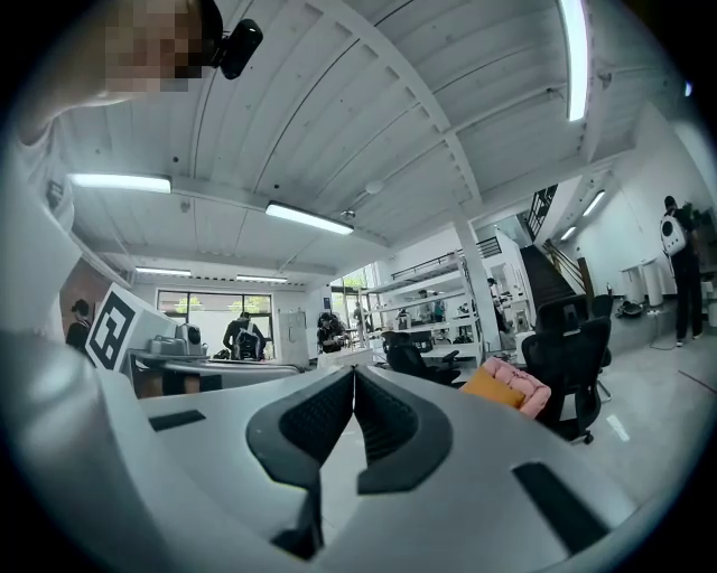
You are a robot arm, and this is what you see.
Question: Would you say pixel (435, 346) or the pillow at (493, 387) is farther from the camera?
Answer: pixel (435, 346)

Question: Determine whether pixel (223, 308) is positioned farther from the camera than pixel (273, 250).
Answer: yes

Question: Please give distance of pixel (435, 346) from the pillow at (493, 387). Write numbers in words.
Answer: two hundred twenty-one centimetres

Question: what depth is pixel (425, 141) at
Write numbers in words.
Answer: one hundred thirty-five centimetres

Question: Give me the range from the camera to pixel (486, 218). Write numbers in words.
Answer: six hundred eighty-two centimetres

Question: Please estimate how far pixel (400, 158) lies from pixel (215, 316). Write numbers in words.
Answer: five hundred eighty-one centimetres

Question: At what distance from the camera does pixel (215, 316) appear? Write numbers in words.
Answer: four hundred eight centimetres

